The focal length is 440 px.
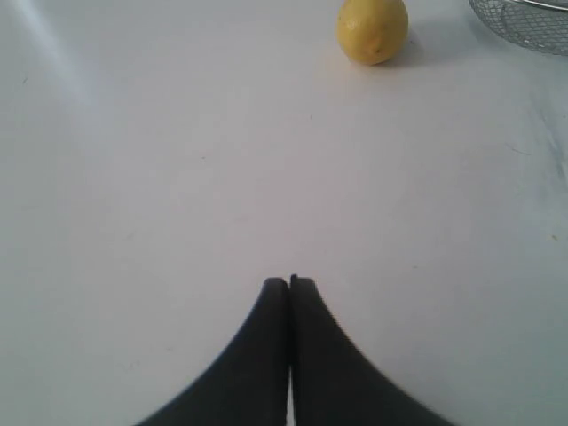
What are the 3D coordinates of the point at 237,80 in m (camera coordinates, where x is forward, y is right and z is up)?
(0.376, -0.039, 0.097)

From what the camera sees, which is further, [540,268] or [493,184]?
[493,184]

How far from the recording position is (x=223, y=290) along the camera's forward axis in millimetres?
243

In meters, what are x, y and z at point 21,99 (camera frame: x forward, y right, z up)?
(0.407, -0.240, 0.086)

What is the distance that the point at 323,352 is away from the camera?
80 millimetres

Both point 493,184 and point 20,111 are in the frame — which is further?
point 20,111

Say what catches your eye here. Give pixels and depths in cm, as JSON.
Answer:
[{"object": "white tabletop", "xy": [178, 178], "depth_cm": 30.7}]

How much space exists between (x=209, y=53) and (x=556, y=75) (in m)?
0.286

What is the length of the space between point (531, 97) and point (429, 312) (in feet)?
0.611

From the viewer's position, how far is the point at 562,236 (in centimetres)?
23.6

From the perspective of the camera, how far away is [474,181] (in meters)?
0.269

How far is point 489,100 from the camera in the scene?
314mm

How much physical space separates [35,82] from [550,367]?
1.519 feet

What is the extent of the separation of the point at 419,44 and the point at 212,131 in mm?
189

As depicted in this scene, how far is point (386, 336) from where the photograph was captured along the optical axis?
21.4 centimetres

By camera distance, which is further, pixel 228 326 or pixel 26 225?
pixel 26 225

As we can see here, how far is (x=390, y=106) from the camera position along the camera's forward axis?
32.5 cm

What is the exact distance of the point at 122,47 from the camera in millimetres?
443
